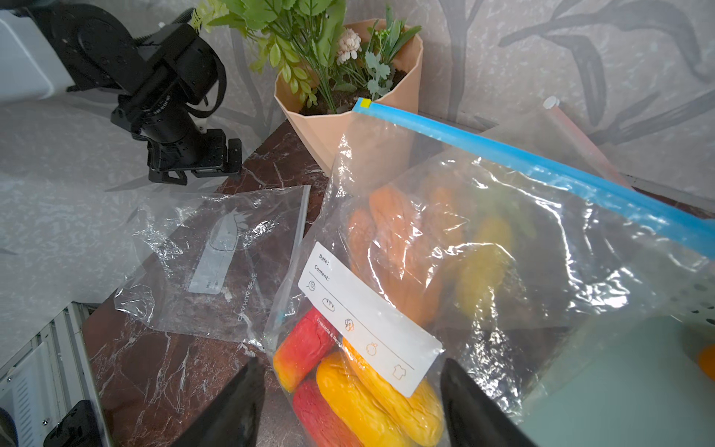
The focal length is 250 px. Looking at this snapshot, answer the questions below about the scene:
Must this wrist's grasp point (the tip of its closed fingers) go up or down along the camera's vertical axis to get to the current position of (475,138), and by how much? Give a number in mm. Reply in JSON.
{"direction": "up", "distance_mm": 109}

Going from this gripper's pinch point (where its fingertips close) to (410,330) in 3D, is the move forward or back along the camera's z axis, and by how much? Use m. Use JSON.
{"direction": "forward", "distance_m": 0.110}

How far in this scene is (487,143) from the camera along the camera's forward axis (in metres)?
0.175

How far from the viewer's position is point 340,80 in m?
0.364

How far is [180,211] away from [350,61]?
484 mm

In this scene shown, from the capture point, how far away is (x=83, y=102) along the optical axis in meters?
0.412

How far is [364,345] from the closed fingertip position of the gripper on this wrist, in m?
0.135

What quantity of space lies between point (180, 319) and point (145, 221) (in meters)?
0.259

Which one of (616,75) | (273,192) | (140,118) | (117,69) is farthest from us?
(273,192)

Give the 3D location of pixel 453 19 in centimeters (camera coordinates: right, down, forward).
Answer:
(15.6, -28.7, 37.4)

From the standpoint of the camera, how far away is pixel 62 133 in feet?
1.343

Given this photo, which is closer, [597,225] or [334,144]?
[597,225]

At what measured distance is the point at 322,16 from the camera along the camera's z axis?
0.935ft

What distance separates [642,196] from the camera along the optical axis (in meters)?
0.126

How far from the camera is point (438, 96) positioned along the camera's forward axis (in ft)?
1.594

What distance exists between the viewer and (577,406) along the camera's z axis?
0.253m

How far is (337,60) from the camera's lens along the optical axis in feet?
1.146

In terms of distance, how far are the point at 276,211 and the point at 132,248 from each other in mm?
362

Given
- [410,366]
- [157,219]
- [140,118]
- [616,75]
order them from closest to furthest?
1. [410,366]
2. [140,118]
3. [616,75]
4. [157,219]

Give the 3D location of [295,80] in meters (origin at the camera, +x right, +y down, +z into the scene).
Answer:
(-0.077, -0.193, 0.359)

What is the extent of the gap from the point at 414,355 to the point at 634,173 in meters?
0.426

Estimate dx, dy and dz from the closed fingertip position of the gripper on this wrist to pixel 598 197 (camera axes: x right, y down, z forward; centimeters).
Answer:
(13.9, -6.5, 4.4)

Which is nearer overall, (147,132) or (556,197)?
(556,197)

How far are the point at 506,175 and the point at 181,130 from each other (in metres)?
0.354

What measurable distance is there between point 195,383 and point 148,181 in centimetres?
39.1

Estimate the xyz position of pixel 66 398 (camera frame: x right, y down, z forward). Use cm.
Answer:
(-47.0, 26.9, 41.4)

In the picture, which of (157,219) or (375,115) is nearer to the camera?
(375,115)
